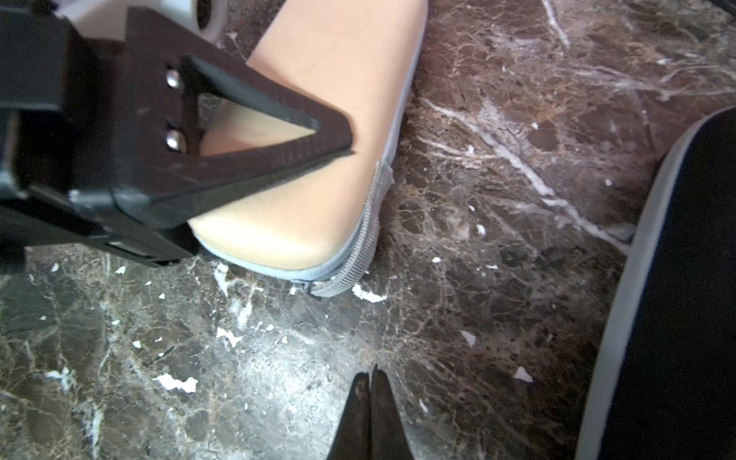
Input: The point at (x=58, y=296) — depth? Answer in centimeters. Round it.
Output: The camera is 20 cm from the point at (x=58, y=296).
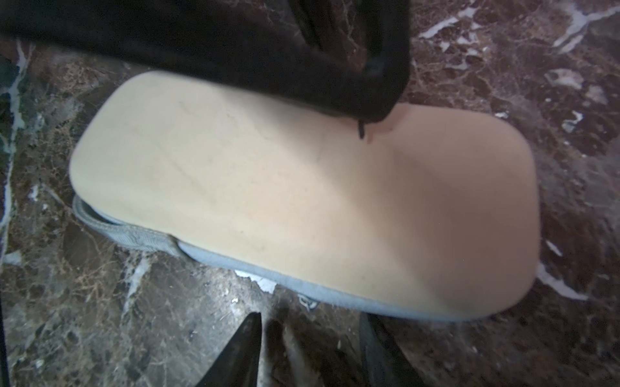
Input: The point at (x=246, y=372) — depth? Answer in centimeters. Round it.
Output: The camera is 7 cm from the point at (x=246, y=372).
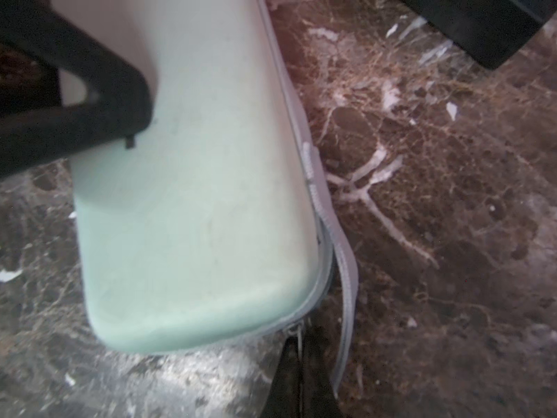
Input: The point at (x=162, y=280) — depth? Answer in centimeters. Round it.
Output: The camera is 7 cm from the point at (x=162, y=280).
